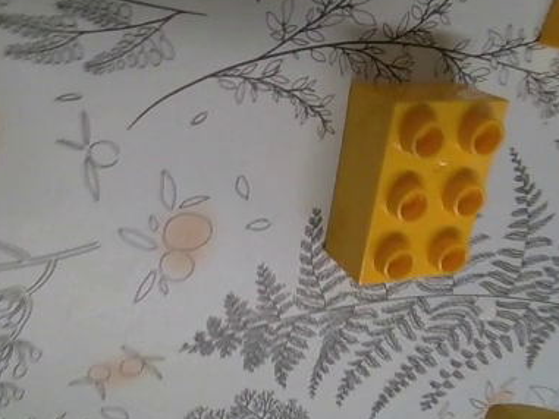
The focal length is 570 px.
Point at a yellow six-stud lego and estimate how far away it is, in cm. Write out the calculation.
Position in the image: (421, 144)
Edges: (338, 172), (484, 196)
Size in the image = √((484 - 338)² + (196 - 172)²) = 148 px
Physical size ≈ 3.6 cm
Distance = focal length × physical size / size in the image = 570 × 3.6 / 148 = 13.9 cm
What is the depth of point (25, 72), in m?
0.119
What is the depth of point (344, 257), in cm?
15.2
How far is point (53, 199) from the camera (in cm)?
13.3
